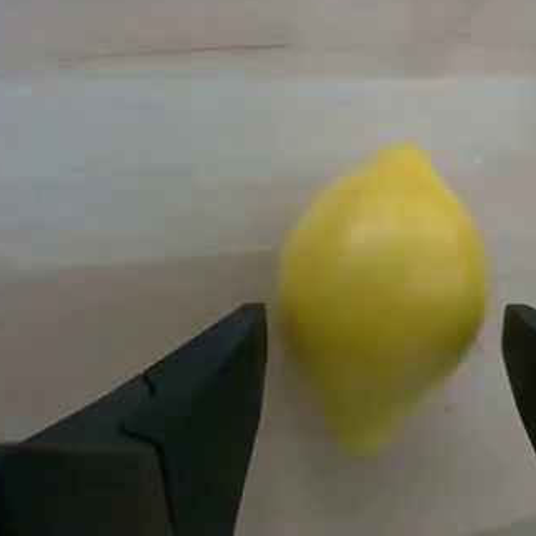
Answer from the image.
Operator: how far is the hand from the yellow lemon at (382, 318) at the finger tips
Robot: That's about 0.8 centimeters.
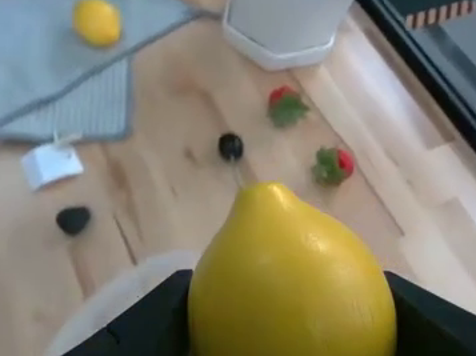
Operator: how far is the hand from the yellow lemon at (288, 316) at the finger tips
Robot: That's about 3.0 centimeters.
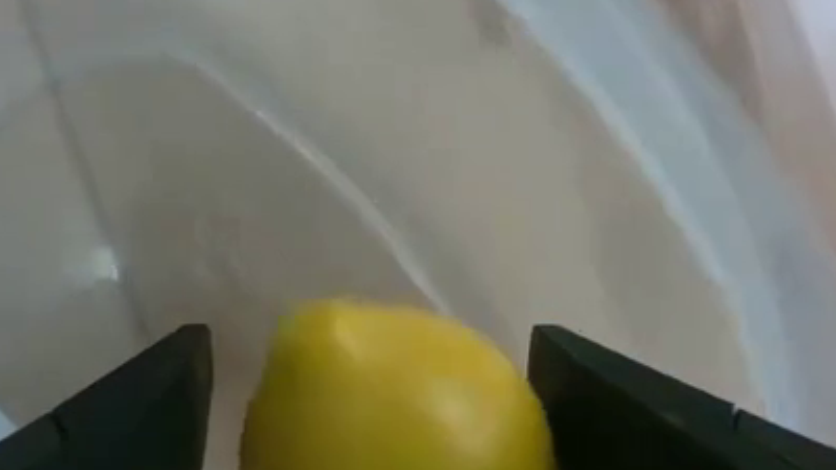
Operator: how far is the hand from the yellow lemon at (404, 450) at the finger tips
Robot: That's about 2.7 centimeters.
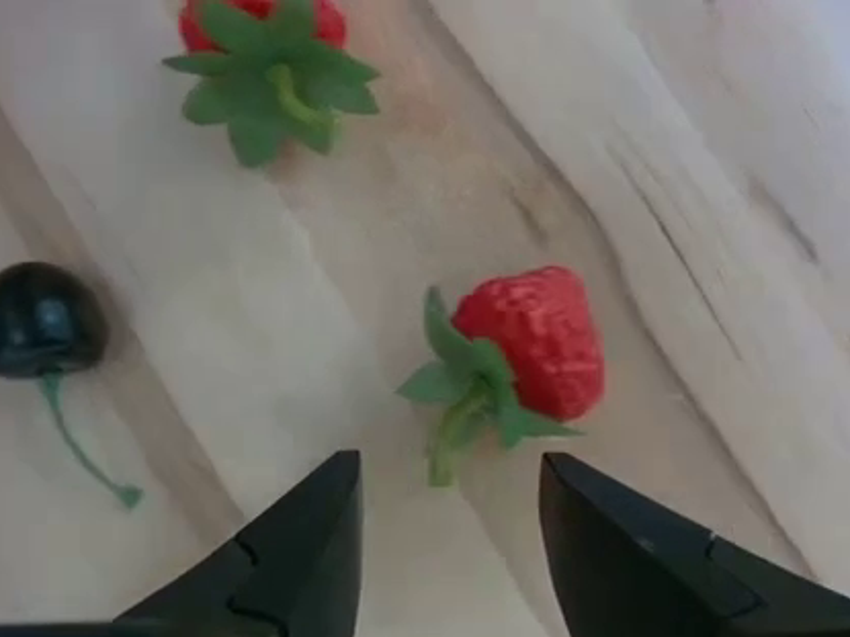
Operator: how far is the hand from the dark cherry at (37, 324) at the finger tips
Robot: That's about 9.1 centimeters.
